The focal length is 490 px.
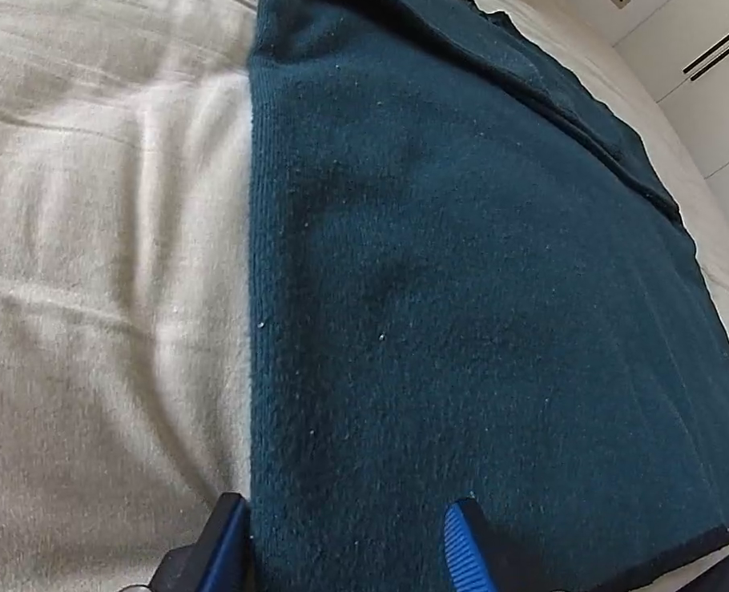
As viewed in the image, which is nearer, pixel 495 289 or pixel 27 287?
pixel 27 287

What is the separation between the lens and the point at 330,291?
0.486 feet

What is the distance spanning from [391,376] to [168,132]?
11.1 centimetres

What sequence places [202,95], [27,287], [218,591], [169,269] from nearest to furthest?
[218,591] → [27,287] → [169,269] → [202,95]

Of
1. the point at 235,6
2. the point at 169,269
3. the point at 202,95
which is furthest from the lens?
the point at 235,6

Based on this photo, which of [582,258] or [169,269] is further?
[582,258]

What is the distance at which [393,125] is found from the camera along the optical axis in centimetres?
22.6

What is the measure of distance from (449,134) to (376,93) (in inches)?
1.77

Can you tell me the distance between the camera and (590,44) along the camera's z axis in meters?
0.99

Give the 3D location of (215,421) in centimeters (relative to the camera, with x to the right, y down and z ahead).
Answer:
(-3.6, 3.0, 11.2)

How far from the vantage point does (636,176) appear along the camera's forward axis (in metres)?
0.43

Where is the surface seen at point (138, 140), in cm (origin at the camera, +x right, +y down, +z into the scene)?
(-7.3, -5.4, 14.4)

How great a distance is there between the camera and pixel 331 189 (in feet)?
0.57

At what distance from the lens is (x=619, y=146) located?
44.3 centimetres

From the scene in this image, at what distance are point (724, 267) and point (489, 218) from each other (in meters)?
0.63

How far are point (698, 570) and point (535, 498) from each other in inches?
7.21

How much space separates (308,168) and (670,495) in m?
0.22

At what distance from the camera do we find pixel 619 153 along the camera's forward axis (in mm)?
434

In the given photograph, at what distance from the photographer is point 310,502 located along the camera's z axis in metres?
0.11

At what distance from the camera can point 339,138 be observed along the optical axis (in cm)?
19.4

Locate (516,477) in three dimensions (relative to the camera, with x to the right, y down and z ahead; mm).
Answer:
(51, 58, 148)

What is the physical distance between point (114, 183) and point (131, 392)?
2.59 inches
